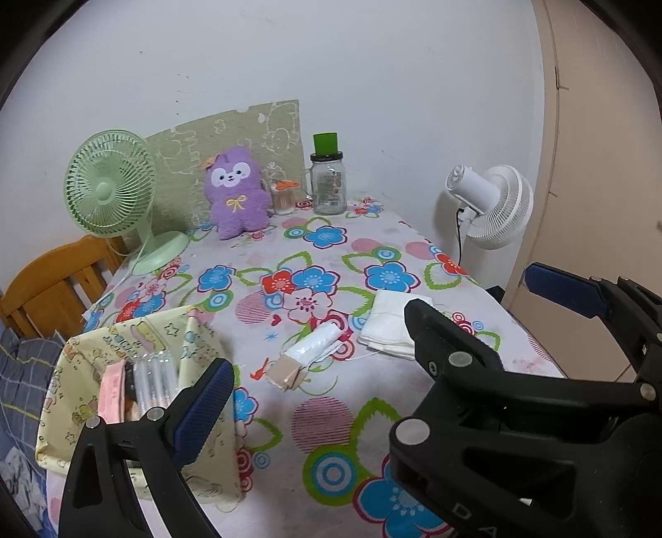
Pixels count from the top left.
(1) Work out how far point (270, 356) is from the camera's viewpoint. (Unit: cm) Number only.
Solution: 28.1
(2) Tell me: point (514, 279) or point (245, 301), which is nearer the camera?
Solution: point (245, 301)
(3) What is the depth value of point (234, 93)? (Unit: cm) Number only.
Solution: 45.3
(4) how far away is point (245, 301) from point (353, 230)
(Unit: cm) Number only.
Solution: 26.6
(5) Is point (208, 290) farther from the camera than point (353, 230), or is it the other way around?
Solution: point (353, 230)
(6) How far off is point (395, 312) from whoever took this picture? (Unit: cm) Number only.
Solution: 28.4
